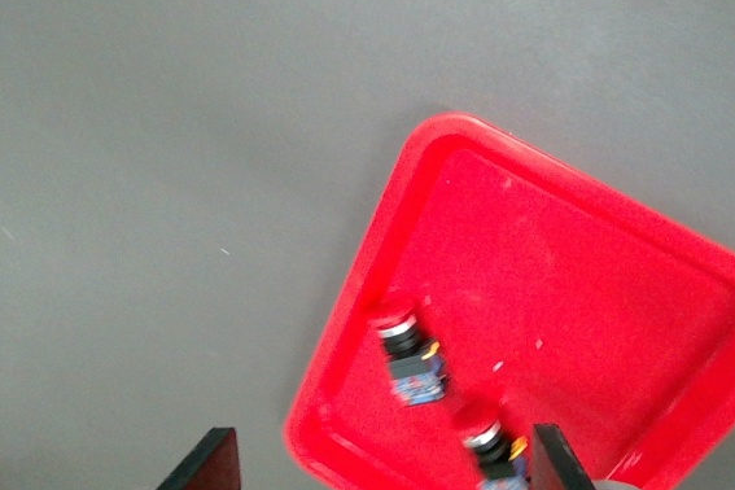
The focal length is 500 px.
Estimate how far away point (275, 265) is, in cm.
42.4
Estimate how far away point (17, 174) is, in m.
0.493
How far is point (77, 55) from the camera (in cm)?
42.3
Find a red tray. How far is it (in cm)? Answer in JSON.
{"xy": [577, 309], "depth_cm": 34.8}
